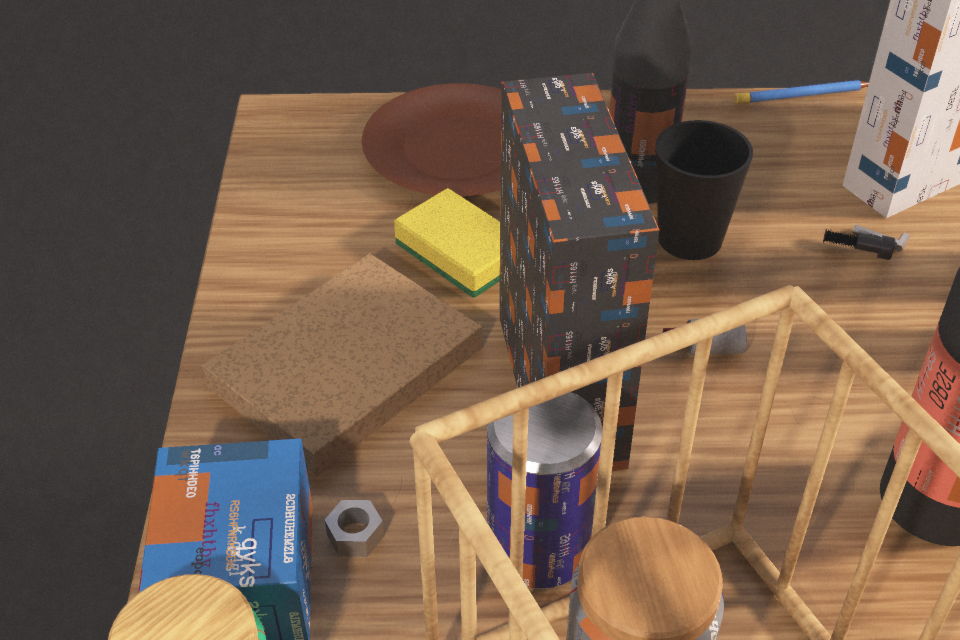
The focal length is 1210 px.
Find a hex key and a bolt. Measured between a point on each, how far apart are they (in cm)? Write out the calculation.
Hex key: pixel (874, 234), depth ~ 98.4 cm
Bolt: pixel (863, 243), depth ~ 96.7 cm
Gap in the image plane ~ 1.7 cm
Depth gap = 98.4 - 96.7 = 1.7 cm
Total distance = sqrt(gap in the image plane**2 + depth gap**2) = sqrt(1.7**2 + 1.7**2) = 2.4 cm
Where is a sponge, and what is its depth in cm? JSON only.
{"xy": [453, 241], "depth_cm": 95.1}
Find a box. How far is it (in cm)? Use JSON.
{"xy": [237, 526], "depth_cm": 70.4}
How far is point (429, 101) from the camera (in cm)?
111.5
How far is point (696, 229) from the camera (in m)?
0.945
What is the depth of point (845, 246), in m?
0.976
